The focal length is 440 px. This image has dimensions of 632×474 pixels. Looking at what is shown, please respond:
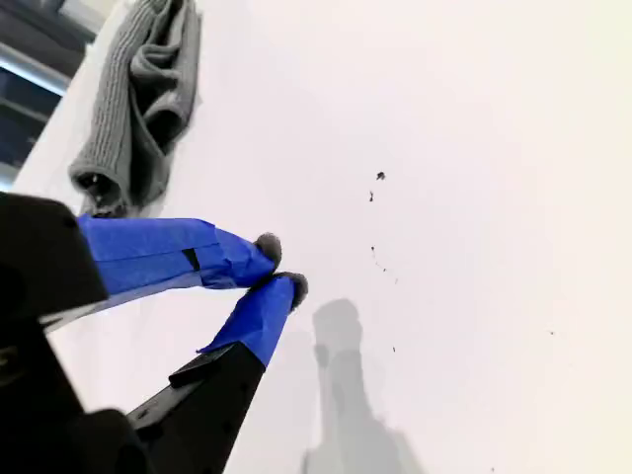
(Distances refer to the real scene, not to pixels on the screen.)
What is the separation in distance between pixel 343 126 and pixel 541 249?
0.341ft

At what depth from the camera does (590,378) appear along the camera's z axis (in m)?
0.10

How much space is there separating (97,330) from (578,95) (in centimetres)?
30.5

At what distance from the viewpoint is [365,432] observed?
0.461 ft

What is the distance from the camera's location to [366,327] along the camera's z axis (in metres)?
0.15

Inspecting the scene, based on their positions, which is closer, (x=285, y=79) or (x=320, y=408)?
(x=320, y=408)

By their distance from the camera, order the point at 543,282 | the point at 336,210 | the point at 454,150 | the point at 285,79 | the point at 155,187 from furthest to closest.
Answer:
the point at 155,187 > the point at 285,79 > the point at 336,210 > the point at 454,150 > the point at 543,282

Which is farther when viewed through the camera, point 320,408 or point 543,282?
point 320,408

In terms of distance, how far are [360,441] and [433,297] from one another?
0.166ft

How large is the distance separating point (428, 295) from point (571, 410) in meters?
0.05

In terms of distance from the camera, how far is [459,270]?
136 millimetres

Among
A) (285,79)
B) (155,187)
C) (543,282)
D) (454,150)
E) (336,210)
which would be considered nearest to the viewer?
(543,282)

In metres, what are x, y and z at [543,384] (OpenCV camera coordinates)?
(0.055, 0.036, 0.110)

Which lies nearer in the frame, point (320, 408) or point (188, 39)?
point (320, 408)

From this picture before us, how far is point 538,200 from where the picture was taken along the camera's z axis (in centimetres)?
12.6

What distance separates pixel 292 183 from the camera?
0.682ft

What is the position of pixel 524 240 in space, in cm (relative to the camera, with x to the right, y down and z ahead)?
(5.7, 0.1, 12.5)

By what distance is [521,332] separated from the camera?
4.64 inches

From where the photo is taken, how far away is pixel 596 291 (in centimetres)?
10.9

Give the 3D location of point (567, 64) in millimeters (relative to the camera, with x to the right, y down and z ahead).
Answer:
(74, -51, 133)

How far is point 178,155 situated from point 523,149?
239 millimetres

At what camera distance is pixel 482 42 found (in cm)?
15.8

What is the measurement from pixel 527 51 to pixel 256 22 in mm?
198
